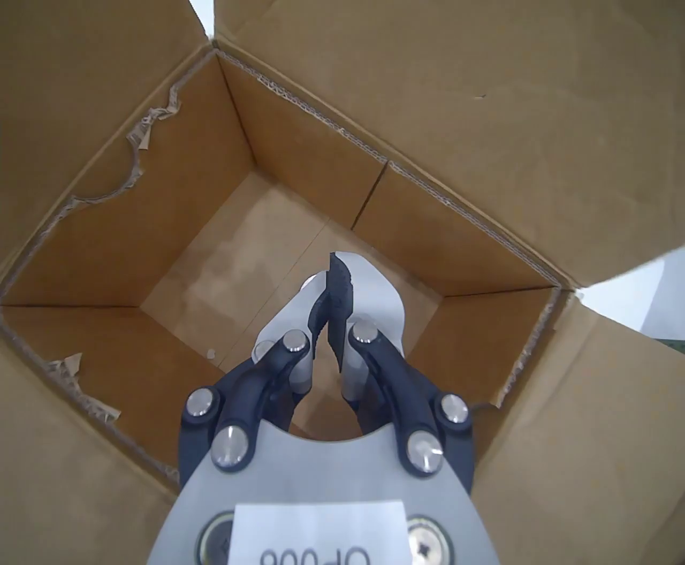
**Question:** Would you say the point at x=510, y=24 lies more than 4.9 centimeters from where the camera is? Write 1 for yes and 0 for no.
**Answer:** 1

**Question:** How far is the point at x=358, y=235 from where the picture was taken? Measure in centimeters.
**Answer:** Close to 31.0 centimeters.

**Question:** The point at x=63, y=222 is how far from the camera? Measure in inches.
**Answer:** 6.2 inches or so.

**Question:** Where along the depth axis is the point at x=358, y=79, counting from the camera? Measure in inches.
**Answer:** The depth is 5.6 inches.

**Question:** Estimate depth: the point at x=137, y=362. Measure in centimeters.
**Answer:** The depth is 19.7 centimeters.

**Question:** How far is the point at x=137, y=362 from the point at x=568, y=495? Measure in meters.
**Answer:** That's roughly 0.297 meters.

